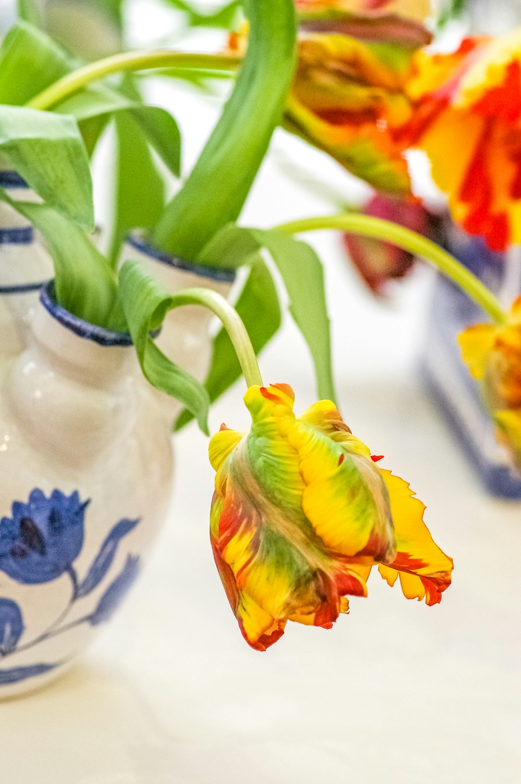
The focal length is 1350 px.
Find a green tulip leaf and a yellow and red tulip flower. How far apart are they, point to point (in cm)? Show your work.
Green tulip leaf: pixel (295, 283), depth ≈ 42.2 cm
Yellow and red tulip flower: pixel (310, 521), depth ≈ 32.9 cm
Gap in the image plane ≈ 6.5 cm
Depth gap = 42.2 - 32.9 = 9.3 cm
Straight-line distance = sqrt(gap in the image plane^2 + depth gap^2) = sqrt(6.5^2 + 9.3^2) = 11.3 cm
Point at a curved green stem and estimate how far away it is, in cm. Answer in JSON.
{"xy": [410, 246], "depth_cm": 46.5}
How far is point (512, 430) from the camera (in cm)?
45.8
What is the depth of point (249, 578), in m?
0.331
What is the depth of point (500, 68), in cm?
48.5
